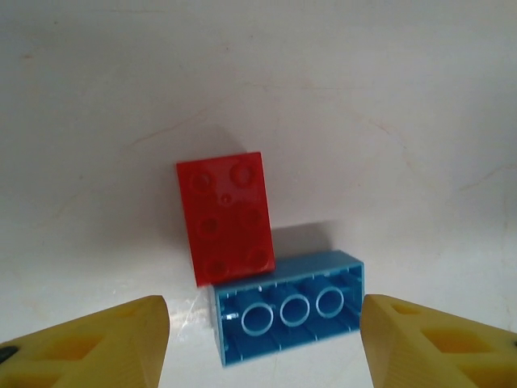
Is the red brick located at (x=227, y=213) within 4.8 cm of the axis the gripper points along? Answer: yes
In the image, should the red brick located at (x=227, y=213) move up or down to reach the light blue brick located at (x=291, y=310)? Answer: down
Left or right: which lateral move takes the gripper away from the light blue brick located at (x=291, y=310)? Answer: left
